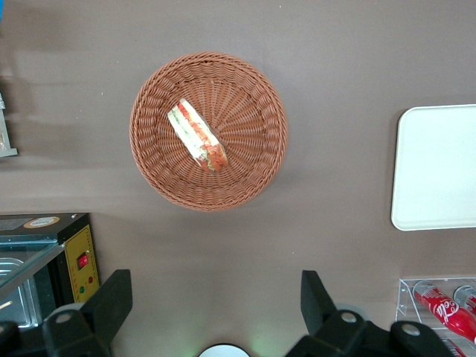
With the gripper opened to 680 millimeters, will the basket fit between the fingers? Reply YES or NO. YES
What is the depth value of the tray? 608 millimeters
Camera-wise, the sandwich or the basket, which is closer? the sandwich
